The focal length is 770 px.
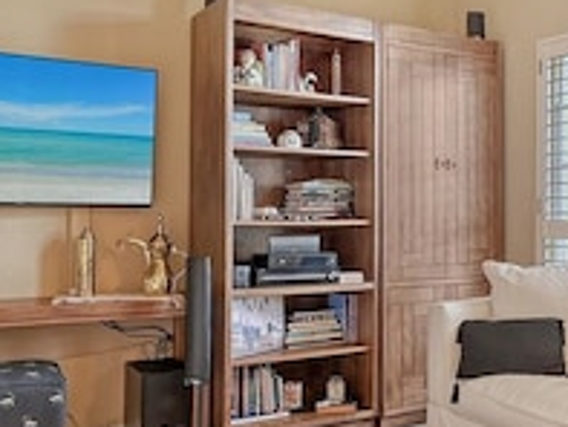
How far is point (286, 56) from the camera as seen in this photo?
3.92 m

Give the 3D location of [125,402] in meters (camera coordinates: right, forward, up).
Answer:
(-0.73, 3.89, -0.90)

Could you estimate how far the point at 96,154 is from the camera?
12.4 feet

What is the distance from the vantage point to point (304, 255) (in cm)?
388

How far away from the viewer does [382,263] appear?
13.0 feet

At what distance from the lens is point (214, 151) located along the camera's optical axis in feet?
12.3

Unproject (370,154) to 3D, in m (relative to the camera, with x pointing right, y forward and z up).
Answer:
(0.47, 3.96, 0.31)

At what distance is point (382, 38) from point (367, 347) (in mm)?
1606

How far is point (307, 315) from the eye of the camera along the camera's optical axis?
402cm

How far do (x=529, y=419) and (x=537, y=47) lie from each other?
2269 millimetres

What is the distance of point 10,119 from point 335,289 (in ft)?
5.48

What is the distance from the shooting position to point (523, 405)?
2.71m

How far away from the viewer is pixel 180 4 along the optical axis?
159 inches

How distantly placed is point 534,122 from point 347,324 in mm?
1526

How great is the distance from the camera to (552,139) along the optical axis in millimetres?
4054

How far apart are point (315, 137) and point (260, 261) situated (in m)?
0.74

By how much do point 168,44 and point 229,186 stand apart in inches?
34.7

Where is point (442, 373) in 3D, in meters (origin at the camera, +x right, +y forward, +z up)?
(0.67, 3.13, -0.66)
